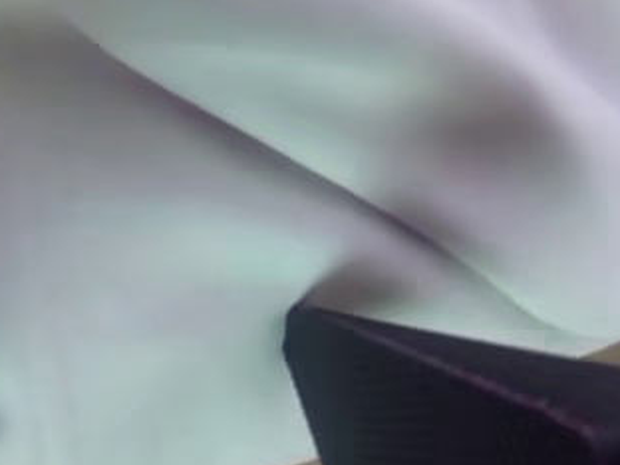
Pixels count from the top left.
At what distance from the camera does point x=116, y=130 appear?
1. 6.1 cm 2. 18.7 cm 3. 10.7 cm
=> 3
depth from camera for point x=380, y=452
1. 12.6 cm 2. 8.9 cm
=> 2
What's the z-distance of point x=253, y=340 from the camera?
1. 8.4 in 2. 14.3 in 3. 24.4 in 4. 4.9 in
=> 4
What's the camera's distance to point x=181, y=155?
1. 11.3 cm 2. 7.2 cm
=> 1
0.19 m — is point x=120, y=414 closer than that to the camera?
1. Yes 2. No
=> 1
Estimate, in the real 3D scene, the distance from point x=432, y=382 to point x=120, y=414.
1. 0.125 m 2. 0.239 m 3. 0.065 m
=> 3
